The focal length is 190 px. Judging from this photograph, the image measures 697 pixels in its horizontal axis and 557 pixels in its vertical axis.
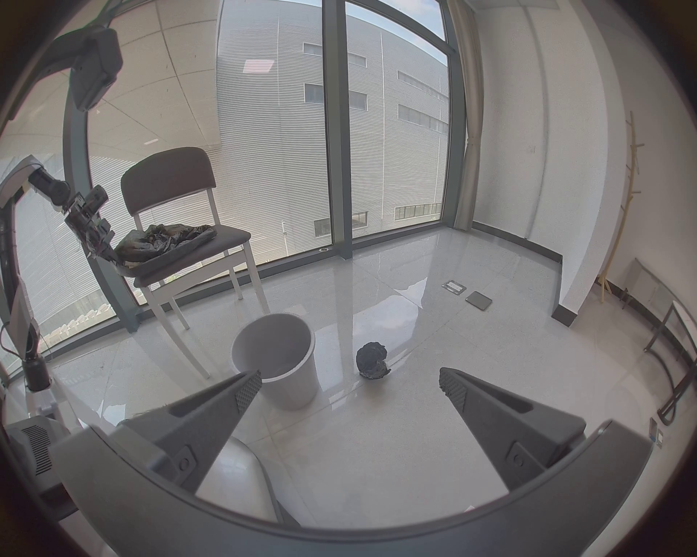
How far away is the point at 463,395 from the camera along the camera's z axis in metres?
0.068

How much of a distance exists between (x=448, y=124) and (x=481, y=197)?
92.5 cm

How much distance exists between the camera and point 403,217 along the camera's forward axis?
175.7 cm

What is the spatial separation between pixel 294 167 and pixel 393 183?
87.7 centimetres

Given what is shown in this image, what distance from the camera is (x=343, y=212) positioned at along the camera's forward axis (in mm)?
1180

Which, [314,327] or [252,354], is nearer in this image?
[252,354]

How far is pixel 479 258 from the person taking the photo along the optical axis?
1367 millimetres

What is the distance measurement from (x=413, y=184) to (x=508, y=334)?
4.979 feet

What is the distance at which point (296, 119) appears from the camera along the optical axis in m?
0.900

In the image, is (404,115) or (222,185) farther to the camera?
(404,115)

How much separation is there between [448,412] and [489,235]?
85.49 inches

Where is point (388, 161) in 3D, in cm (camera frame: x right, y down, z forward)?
(34.2, -97.6, 138.1)

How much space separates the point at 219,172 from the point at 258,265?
61.8 cm

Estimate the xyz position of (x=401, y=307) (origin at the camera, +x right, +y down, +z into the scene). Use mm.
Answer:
(264, 141, 892)

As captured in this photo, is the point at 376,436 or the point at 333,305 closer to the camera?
the point at 376,436

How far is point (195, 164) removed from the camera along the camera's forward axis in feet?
1.892

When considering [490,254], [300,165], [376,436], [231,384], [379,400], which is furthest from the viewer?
[490,254]

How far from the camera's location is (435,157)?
165.3 cm

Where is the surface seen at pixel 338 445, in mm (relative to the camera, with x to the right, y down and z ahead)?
(-26, 461, 412)

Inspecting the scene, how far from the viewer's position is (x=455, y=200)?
1.895 meters

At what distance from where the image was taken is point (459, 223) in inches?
77.00

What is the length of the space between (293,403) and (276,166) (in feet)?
3.867

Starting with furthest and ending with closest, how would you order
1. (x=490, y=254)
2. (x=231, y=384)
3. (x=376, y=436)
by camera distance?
(x=490, y=254), (x=376, y=436), (x=231, y=384)
